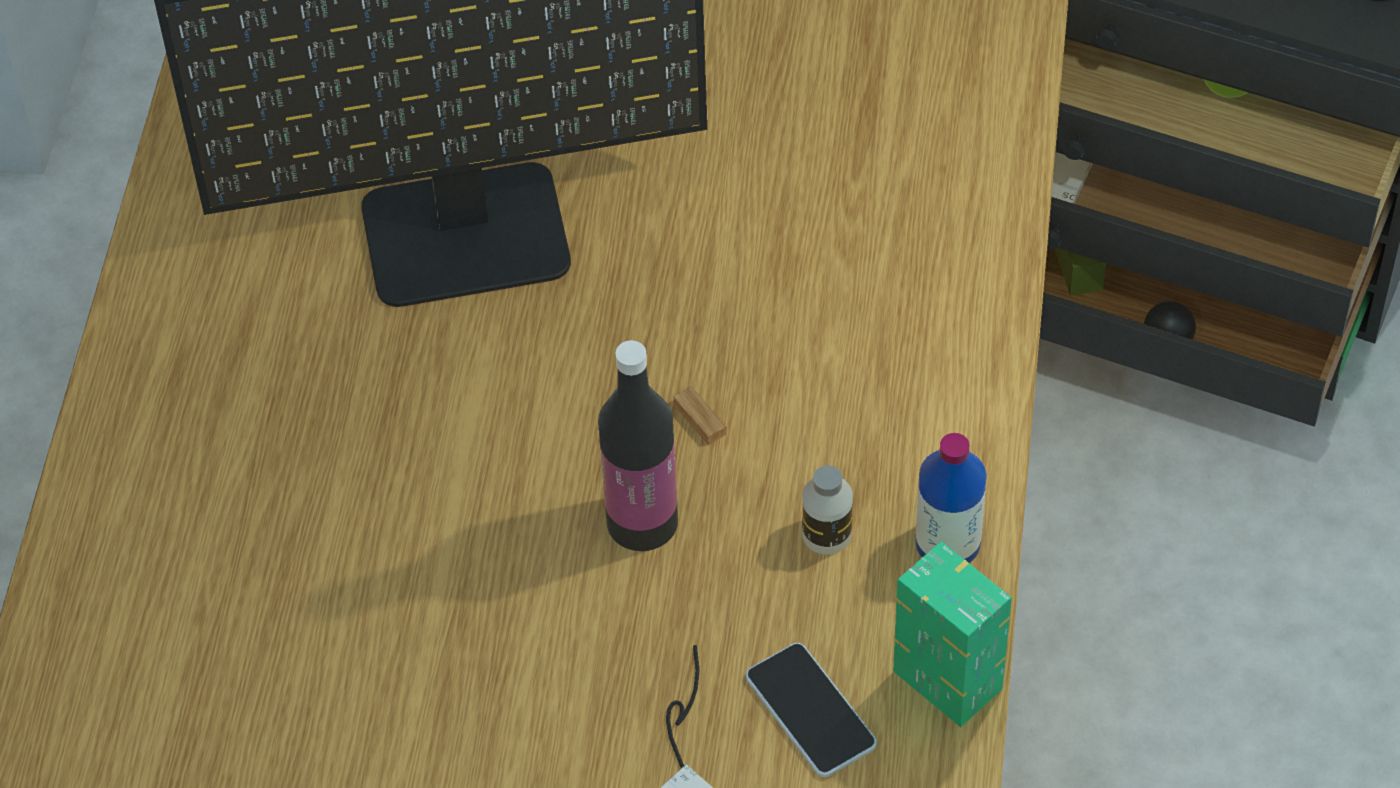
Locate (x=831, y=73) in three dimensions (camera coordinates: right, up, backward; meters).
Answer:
(0.154, 0.374, -3.842)

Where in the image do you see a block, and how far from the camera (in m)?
[699, 415], 3.541 m

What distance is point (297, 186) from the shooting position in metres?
3.580

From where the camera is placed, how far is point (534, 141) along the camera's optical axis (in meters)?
3.599

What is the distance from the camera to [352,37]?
11.183 feet

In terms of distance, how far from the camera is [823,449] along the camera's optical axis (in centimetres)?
353.2

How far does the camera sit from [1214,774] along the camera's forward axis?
13.188 ft

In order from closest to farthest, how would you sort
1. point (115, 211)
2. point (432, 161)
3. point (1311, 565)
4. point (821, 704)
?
1. point (821, 704)
2. point (432, 161)
3. point (1311, 565)
4. point (115, 211)

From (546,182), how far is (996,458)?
0.623 meters

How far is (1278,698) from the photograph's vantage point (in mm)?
4080

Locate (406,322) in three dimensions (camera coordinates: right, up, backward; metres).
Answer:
(-0.325, 0.079, -3.644)

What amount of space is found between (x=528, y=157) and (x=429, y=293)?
18.9 centimetres

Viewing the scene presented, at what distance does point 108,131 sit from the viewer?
466.1 cm

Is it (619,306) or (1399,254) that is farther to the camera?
(1399,254)

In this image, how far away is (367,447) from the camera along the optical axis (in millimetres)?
3547

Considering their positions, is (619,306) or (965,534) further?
(619,306)

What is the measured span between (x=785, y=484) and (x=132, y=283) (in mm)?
780

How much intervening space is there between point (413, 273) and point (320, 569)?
39.2cm
